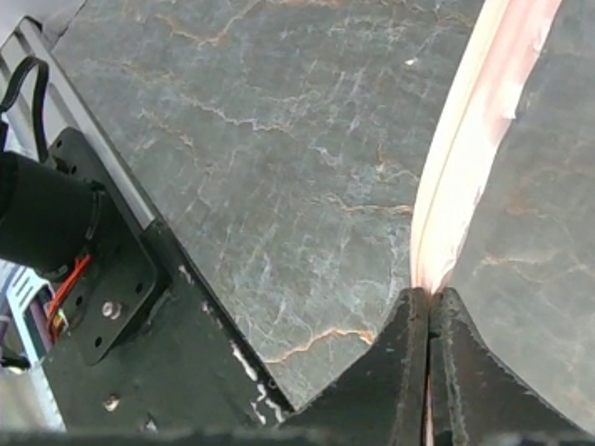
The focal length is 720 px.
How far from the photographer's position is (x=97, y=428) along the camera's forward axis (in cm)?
41.7

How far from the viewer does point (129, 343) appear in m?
0.433

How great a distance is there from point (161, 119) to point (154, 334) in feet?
0.506

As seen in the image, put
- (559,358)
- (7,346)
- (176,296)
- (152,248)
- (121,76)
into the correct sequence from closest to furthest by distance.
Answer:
(559,358) → (176,296) → (152,248) → (7,346) → (121,76)

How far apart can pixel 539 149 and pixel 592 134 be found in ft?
0.078

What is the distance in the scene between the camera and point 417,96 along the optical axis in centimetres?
35.2

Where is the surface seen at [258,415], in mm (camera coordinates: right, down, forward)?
(-17, 90, 349)

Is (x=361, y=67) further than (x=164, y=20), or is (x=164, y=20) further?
(x=164, y=20)

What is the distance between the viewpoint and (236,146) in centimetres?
43.6

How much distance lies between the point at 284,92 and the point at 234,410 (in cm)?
17.8

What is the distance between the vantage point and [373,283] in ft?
1.081

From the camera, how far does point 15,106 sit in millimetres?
648

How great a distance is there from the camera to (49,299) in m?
0.512

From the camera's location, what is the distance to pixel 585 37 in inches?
11.67

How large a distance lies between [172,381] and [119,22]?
0.319m

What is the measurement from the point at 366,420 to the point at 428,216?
76mm

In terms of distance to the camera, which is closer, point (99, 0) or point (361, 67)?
point (361, 67)

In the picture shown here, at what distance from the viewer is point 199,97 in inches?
18.96

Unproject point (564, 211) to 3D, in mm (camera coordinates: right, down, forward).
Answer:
(106, -5, 275)

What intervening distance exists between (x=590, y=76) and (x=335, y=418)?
0.827 ft

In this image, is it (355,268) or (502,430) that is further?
(355,268)

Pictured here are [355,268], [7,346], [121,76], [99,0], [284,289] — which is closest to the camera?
[355,268]

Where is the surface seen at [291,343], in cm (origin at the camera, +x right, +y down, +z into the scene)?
(-0.1, 5.7, 35.1)
